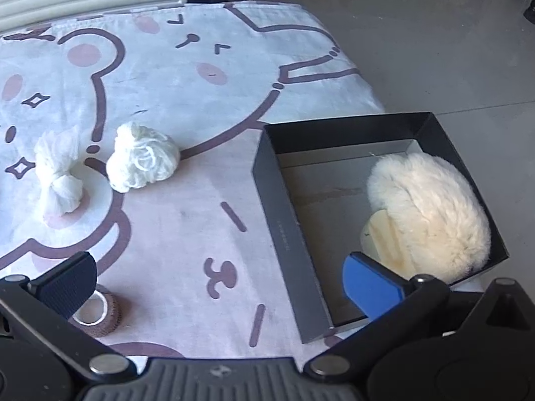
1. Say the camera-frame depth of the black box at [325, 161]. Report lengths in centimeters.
~38.0 cm
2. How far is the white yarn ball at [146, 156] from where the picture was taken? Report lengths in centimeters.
~32.8 cm
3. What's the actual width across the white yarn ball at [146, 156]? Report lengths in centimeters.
~5.8 cm
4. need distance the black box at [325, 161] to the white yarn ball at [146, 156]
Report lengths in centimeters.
~18.2 cm
